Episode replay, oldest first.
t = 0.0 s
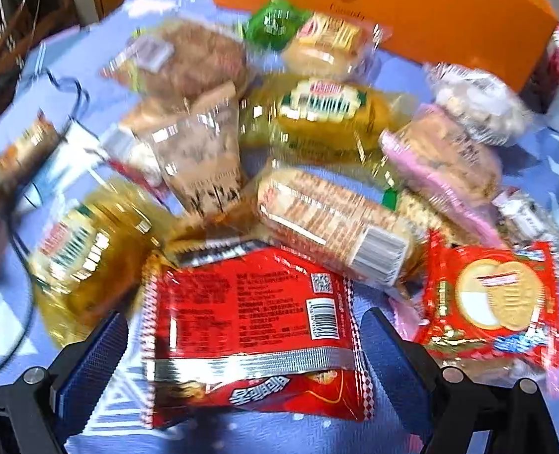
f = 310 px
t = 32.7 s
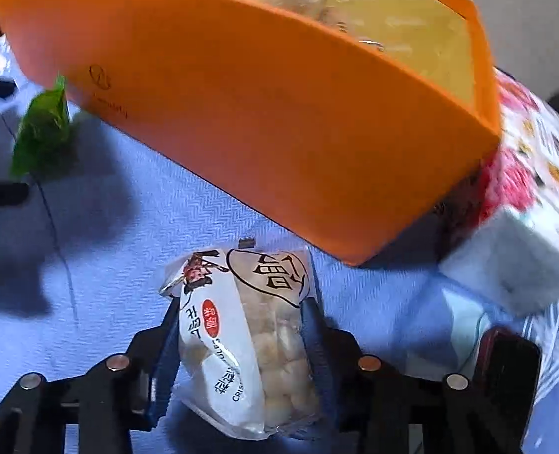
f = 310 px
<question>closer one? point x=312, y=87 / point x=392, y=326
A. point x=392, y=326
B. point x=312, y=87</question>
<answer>B</answer>
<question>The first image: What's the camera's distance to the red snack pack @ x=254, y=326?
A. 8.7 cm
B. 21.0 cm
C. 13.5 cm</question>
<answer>C</answer>
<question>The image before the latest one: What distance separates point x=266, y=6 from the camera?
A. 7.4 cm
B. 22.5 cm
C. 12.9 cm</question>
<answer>B</answer>
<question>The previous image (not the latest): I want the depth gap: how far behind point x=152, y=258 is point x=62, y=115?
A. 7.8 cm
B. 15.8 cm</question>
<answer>A</answer>
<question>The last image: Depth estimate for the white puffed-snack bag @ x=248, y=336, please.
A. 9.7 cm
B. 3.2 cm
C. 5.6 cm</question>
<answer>A</answer>
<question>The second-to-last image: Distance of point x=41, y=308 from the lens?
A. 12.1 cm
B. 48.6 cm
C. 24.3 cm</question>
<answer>A</answer>
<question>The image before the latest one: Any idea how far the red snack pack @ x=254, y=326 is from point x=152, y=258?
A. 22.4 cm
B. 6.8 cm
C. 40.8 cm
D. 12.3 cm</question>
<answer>B</answer>
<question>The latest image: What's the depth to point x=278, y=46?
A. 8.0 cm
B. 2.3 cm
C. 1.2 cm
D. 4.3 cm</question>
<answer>A</answer>
